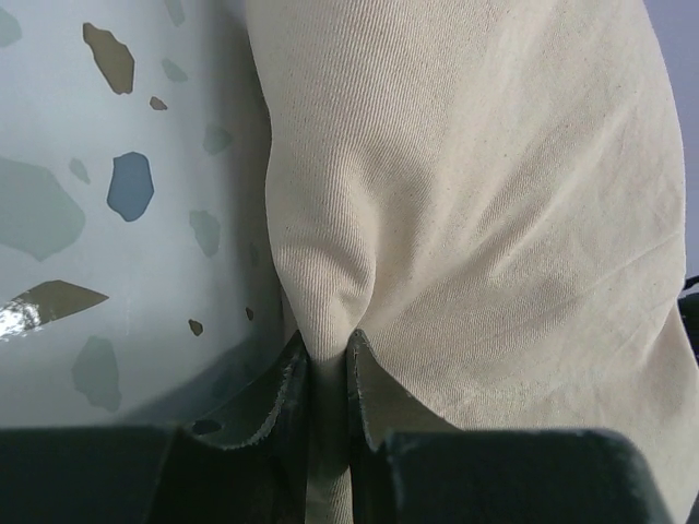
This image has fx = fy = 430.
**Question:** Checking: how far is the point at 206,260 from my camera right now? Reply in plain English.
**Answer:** The point at 206,260 is at a depth of 117 mm.

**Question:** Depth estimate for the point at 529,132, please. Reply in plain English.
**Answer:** From where the picture was taken, the point at 529,132 is about 145 mm away.

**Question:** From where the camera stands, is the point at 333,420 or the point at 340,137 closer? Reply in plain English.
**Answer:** Looking at the point at 333,420 and the point at 340,137, the camera sits closer to the point at 340,137.

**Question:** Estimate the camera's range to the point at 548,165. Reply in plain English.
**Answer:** In camera coordinates, the point at 548,165 has a depth of 152 mm.

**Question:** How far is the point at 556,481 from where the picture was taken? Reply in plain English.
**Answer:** The distance from the camera to the point at 556,481 is 32 mm.

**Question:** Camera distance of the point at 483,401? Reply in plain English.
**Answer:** Looking through the camera, the point at 483,401 is about 156 mm away.

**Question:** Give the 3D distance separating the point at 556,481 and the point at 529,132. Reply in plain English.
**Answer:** Straight-line distance, the point at 556,481 to the point at 529,132: 136 mm.

